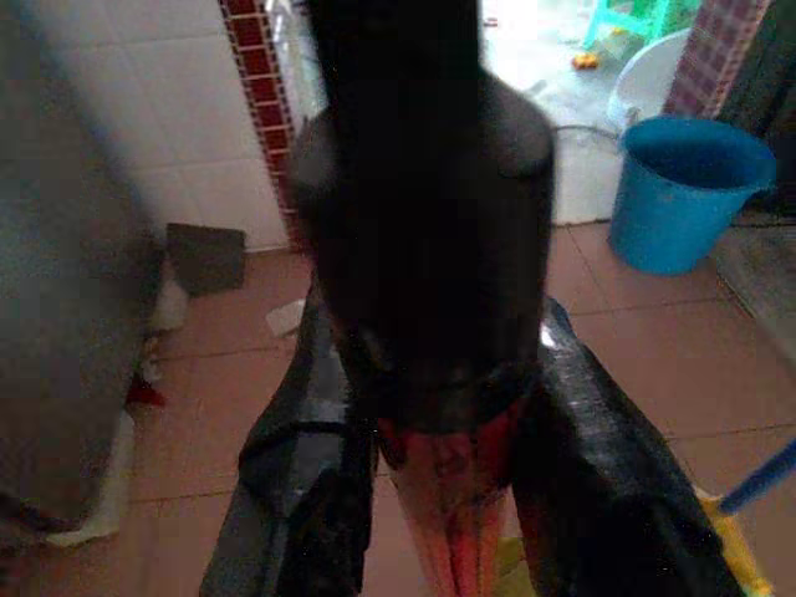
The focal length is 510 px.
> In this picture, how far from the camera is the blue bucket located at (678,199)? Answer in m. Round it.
I'd estimate 0.90 m.
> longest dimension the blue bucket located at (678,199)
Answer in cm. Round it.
31 cm end to end.
